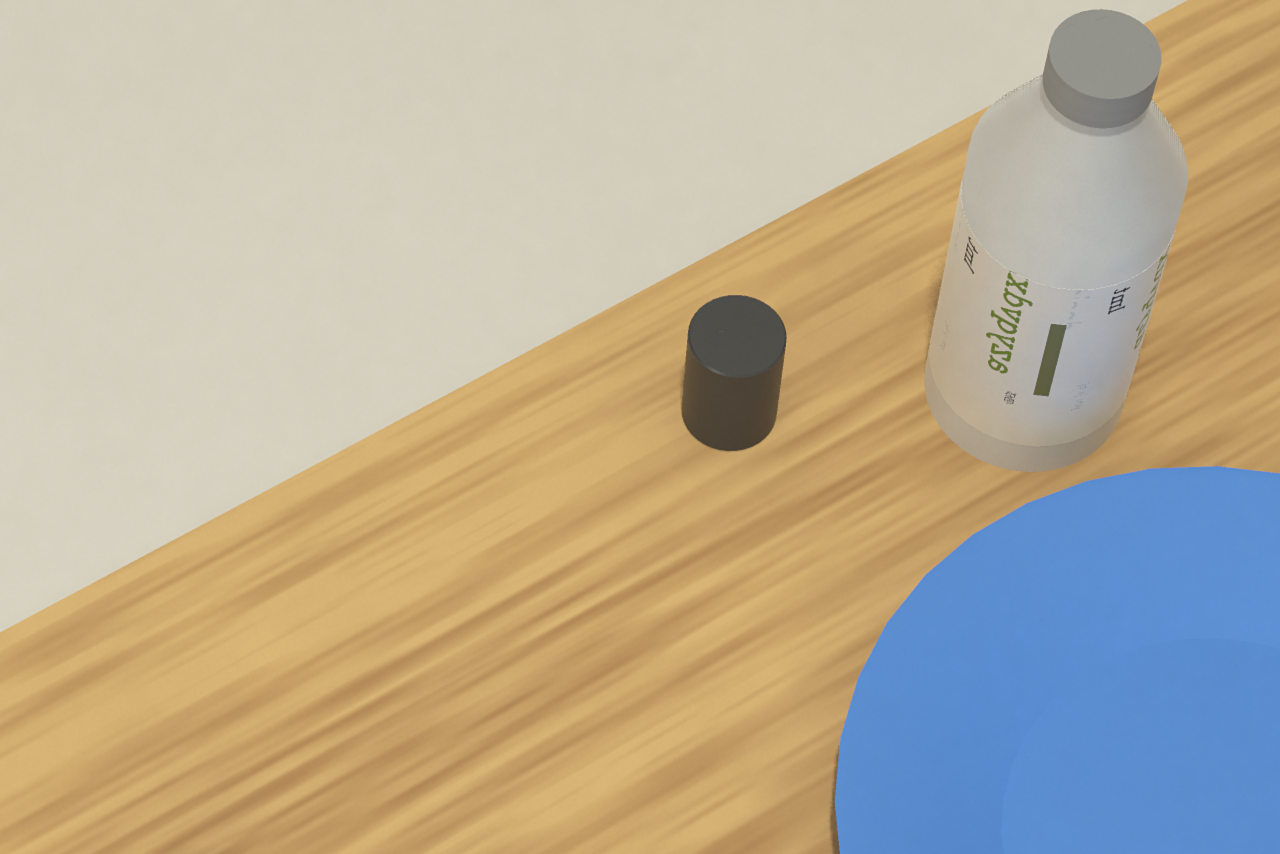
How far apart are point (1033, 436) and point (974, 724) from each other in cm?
9.3

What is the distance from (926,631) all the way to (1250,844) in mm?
109

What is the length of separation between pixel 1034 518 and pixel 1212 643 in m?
0.063

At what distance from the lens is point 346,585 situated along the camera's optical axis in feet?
3.323

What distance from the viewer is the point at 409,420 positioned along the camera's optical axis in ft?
3.423

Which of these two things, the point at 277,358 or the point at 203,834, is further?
the point at 277,358

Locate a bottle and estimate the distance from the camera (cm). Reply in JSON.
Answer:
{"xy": [1057, 251], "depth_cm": 94.4}

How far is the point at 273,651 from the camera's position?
3.283 ft

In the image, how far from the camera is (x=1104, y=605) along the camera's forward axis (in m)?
1.008

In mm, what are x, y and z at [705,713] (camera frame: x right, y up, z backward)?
(19, -83, -995)

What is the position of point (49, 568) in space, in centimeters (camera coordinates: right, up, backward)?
(-17.3, -4.2, -101.3)

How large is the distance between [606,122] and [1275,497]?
0.247 m

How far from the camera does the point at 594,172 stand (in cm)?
109.5

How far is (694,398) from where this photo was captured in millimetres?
1026

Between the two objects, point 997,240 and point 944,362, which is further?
point 944,362

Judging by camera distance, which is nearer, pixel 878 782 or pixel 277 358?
pixel 878 782

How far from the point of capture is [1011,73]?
1122 millimetres

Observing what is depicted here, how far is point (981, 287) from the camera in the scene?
0.977 metres
